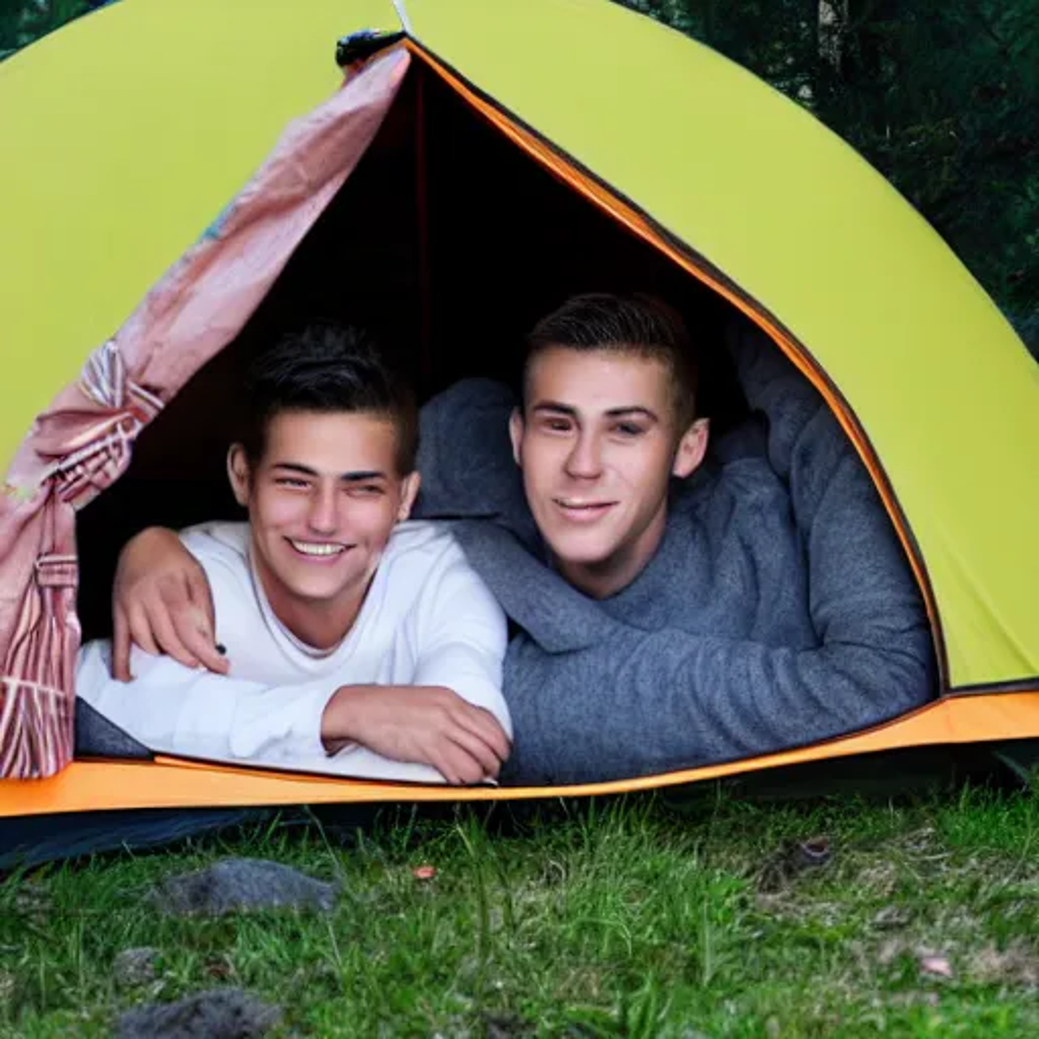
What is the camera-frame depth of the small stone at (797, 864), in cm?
232.6
